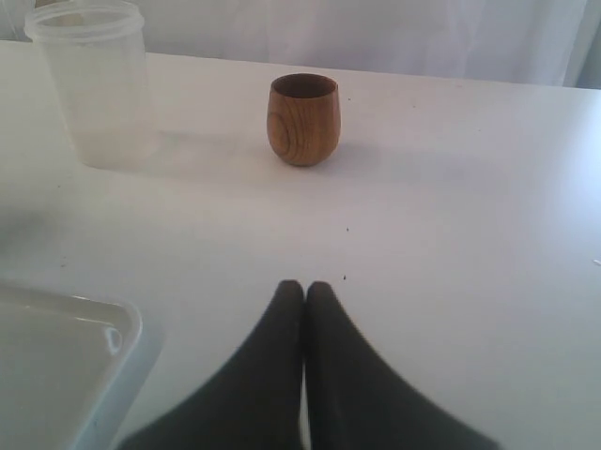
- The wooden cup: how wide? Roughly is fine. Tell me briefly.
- Measured across, the wooden cup comes to 3 inches.
